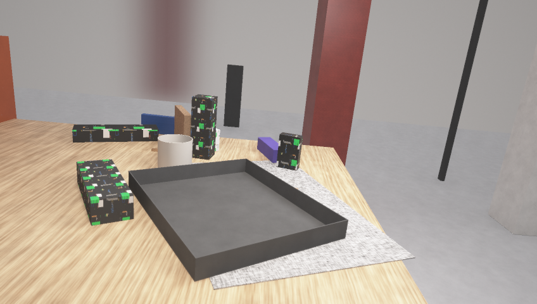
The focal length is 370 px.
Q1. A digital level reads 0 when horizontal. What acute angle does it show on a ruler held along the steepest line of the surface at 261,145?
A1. 89°

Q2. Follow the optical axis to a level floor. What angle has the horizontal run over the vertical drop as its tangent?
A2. 74°

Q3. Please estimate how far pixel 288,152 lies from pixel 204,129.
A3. 24.4 cm

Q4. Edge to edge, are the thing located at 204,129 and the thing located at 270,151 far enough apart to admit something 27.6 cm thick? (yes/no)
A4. No

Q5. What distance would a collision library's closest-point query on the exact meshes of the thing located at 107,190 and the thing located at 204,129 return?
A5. 25.4 cm

